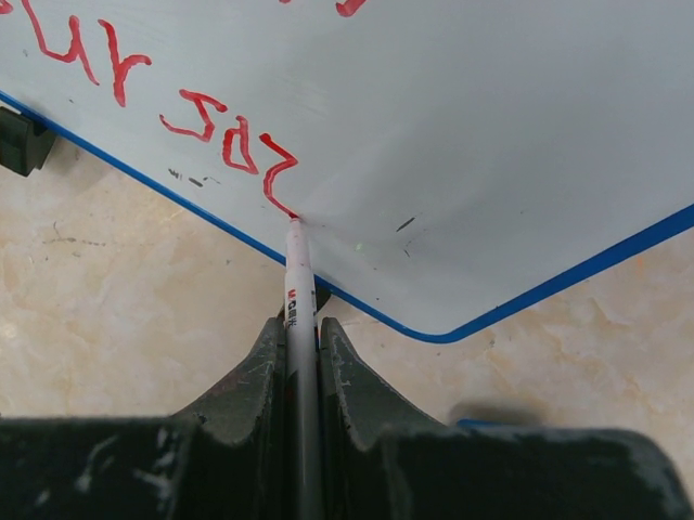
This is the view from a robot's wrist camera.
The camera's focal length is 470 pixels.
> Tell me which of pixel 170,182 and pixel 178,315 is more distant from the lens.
Pixel 178,315 is the more distant one.
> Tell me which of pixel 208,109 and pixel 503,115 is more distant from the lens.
Pixel 208,109 is the more distant one.
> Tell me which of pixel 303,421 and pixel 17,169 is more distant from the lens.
Pixel 17,169 is the more distant one.
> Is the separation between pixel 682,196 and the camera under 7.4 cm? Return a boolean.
False
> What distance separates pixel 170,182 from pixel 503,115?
I get 14.0 cm.
